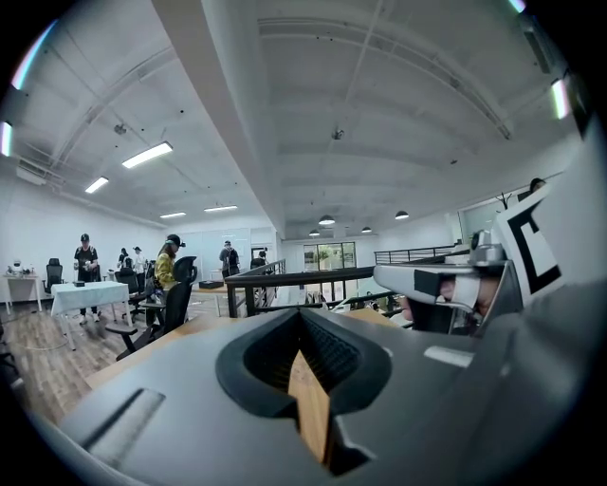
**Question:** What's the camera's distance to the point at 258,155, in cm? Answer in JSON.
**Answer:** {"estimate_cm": 149.8}

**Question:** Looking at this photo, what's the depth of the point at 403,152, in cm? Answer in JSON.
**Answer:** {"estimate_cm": 312.3}

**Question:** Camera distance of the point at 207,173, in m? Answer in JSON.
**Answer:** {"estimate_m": 3.640}

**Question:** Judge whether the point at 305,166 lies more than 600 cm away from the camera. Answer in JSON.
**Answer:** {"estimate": false}

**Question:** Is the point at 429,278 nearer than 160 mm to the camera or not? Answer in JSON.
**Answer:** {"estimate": true}

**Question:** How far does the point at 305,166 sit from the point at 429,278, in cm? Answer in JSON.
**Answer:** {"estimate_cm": 445.1}

